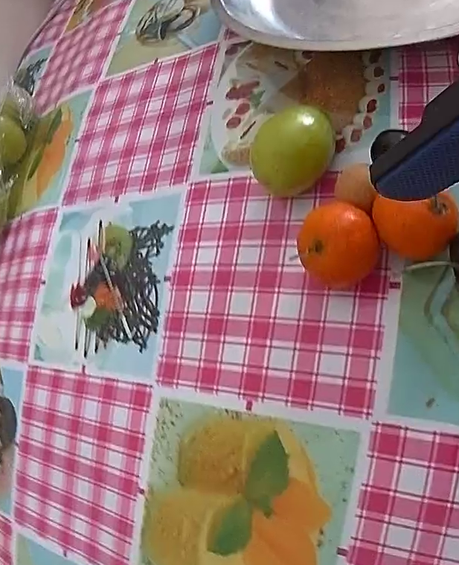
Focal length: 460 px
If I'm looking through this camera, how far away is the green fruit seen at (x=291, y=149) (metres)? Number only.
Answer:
0.215
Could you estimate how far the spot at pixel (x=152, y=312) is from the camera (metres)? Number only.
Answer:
0.272
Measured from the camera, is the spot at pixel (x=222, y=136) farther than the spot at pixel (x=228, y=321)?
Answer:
yes
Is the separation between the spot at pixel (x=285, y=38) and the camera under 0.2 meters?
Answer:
no
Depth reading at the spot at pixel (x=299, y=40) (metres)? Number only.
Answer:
0.232
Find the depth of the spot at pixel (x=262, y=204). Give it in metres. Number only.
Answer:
0.254
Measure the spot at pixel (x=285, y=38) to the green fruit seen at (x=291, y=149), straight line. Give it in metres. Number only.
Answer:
0.082
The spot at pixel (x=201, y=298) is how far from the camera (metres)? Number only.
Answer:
0.256
